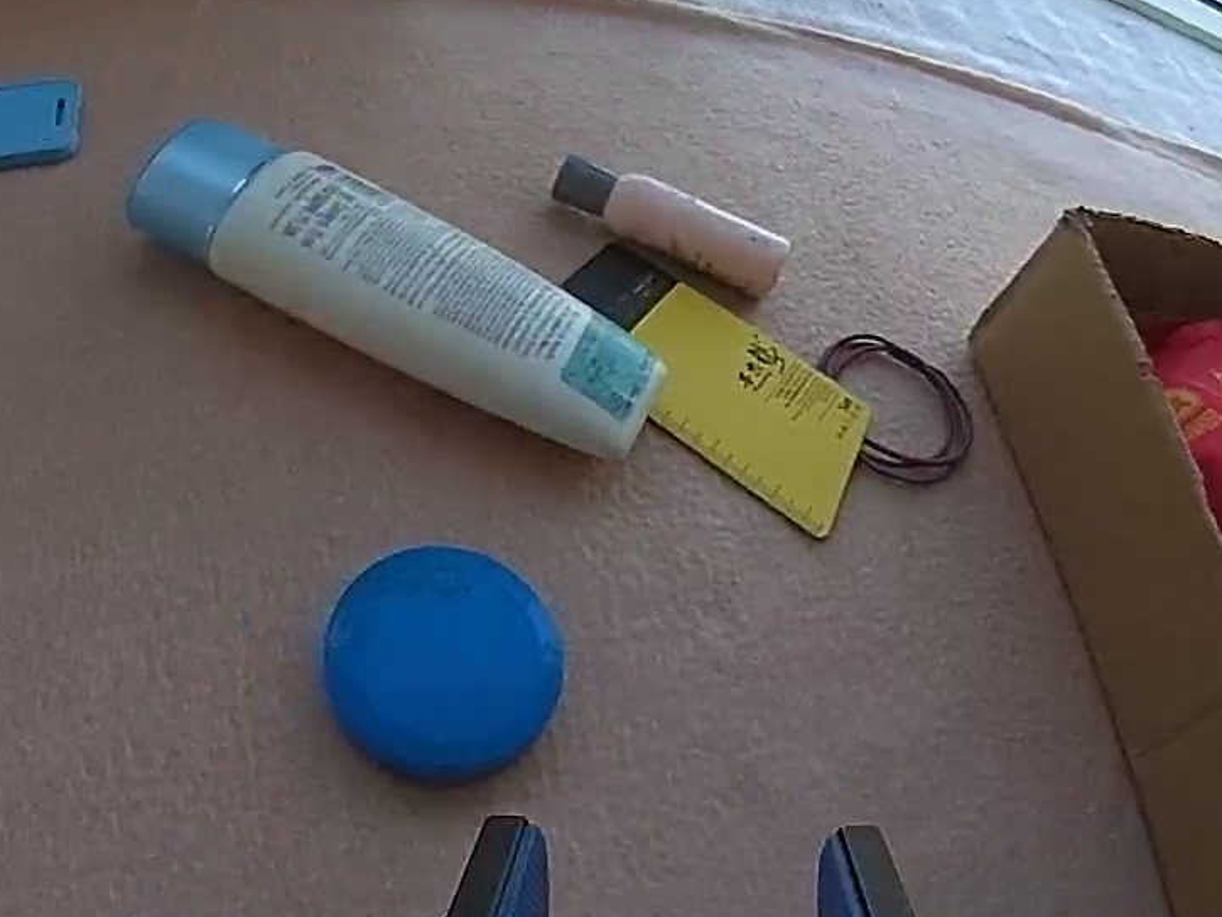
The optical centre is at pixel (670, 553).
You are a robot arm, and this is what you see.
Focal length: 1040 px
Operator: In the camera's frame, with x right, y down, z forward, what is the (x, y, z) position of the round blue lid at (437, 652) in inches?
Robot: [-1.9, 0.6, 8.0]
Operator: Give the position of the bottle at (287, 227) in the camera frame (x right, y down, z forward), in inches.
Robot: [-3.7, -3.2, 8.8]
